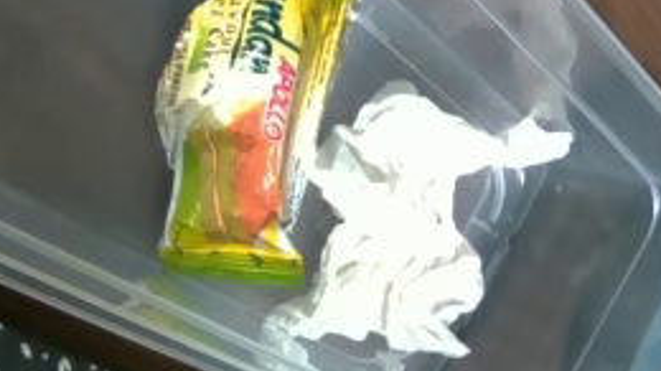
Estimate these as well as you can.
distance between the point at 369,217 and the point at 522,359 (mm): 98
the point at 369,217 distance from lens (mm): 300
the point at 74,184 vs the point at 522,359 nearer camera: point at 74,184
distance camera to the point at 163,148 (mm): 286
